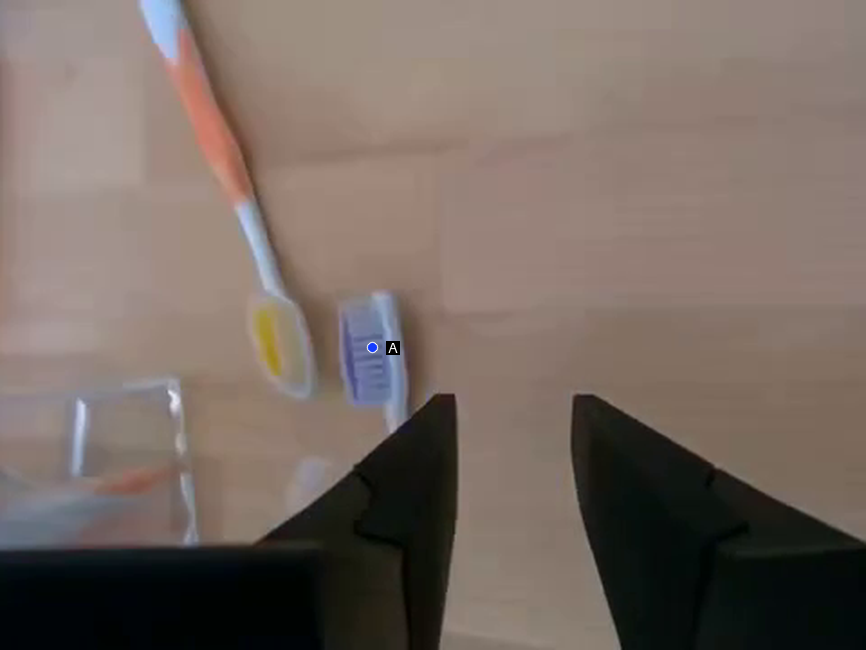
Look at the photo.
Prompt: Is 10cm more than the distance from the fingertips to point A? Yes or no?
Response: Yes.

